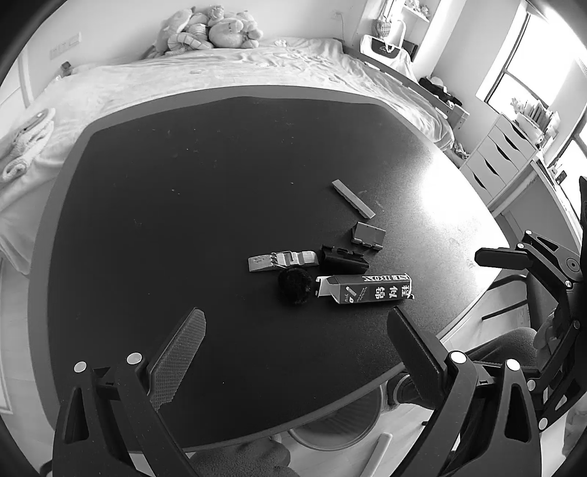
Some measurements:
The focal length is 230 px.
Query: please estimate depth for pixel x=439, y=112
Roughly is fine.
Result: 0.72 metres
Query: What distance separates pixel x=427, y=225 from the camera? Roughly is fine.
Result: 0.26 metres
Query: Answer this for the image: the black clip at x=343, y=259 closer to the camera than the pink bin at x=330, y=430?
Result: Yes
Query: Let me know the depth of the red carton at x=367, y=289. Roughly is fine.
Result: 0.17 metres
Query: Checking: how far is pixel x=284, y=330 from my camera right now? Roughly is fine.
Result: 0.16 metres
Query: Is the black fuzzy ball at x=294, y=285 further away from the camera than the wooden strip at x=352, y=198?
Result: No
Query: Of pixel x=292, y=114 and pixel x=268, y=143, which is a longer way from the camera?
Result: Pixel x=292, y=114
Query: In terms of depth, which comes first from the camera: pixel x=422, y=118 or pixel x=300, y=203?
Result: Pixel x=300, y=203
